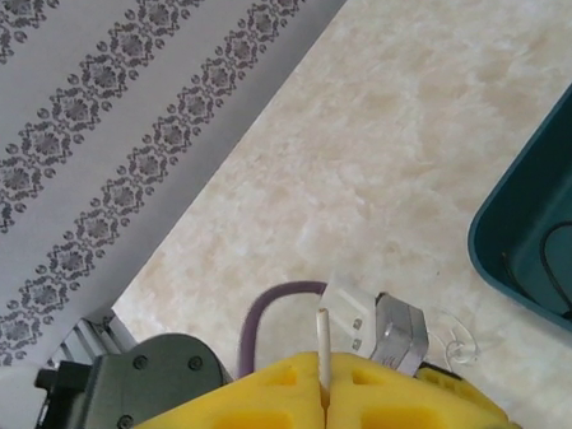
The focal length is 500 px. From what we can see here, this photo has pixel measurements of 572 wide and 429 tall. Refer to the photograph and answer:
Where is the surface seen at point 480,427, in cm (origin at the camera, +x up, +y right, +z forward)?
(-2.8, 2.5, 6.4)

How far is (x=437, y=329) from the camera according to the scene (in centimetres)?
43.7

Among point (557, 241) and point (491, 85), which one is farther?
point (491, 85)

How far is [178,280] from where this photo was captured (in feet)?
2.284

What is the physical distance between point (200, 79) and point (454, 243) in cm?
49.2

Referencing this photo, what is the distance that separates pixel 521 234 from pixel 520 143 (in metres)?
0.112

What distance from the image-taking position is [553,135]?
405 millimetres

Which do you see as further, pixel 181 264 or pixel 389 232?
pixel 181 264

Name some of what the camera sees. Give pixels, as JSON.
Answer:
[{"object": "white cable", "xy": [321, 327]}]

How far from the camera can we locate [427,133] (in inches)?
22.23

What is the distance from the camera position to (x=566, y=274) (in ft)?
1.280

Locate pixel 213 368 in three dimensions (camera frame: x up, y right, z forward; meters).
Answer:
(-0.071, -0.033, 0.239)

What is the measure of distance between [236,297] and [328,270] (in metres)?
0.129

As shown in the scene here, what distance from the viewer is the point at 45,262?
73.3cm

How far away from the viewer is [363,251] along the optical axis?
20.92 inches

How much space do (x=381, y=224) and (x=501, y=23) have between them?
29.6cm

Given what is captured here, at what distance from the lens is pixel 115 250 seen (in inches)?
31.06

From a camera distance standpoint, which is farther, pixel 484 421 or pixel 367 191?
pixel 367 191
